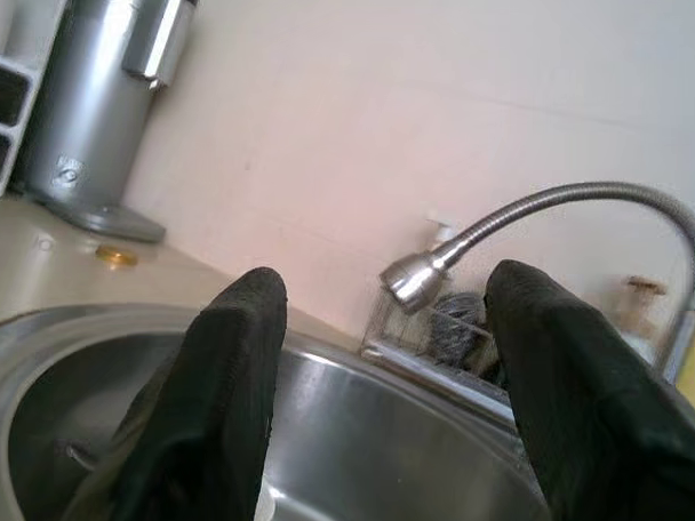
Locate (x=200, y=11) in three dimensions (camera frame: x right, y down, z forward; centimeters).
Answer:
(-25.8, -43.8, 79.9)

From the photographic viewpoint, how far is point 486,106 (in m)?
0.548

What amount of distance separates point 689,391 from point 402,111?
42.6cm

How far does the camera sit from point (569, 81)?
51.0 cm

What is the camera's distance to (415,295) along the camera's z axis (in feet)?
1.075

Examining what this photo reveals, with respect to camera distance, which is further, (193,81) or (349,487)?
(193,81)

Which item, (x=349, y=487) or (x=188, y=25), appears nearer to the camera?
(x=349, y=487)

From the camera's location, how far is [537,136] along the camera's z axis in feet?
1.698

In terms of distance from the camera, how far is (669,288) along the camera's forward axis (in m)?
0.417

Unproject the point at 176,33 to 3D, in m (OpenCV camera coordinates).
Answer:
(-0.272, -0.362, 0.724)

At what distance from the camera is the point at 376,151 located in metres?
0.606

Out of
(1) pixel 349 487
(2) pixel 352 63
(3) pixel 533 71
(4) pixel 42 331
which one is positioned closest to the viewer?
(4) pixel 42 331

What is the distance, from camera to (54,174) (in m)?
0.714

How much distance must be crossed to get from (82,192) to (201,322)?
79.5 centimetres

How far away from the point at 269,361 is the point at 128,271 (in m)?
0.467

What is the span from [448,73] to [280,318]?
556mm

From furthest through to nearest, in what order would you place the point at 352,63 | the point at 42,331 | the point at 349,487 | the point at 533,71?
the point at 352,63 → the point at 533,71 → the point at 349,487 → the point at 42,331

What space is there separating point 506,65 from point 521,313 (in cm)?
54.3

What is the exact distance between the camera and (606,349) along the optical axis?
0.211ft

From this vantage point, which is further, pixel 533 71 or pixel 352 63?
pixel 352 63

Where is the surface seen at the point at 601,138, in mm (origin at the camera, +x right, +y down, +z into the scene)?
(271, -130, 487)

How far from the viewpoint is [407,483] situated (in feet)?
1.363

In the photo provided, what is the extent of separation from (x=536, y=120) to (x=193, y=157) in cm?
53.0
